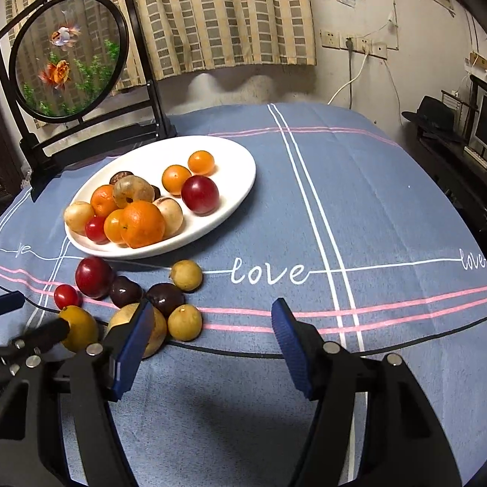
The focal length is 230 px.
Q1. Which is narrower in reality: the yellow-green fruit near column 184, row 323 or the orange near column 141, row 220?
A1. The yellow-green fruit.

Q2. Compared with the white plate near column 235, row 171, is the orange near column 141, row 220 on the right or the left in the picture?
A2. Left.

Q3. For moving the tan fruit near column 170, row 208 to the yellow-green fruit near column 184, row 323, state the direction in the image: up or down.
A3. Down.

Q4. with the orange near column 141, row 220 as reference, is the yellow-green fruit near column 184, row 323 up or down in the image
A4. Down.

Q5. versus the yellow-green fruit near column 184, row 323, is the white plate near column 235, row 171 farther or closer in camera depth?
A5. Farther.

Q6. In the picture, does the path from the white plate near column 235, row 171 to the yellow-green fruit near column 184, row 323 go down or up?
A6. Down.

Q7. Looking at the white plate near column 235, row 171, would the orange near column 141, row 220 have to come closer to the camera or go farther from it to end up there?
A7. Farther.

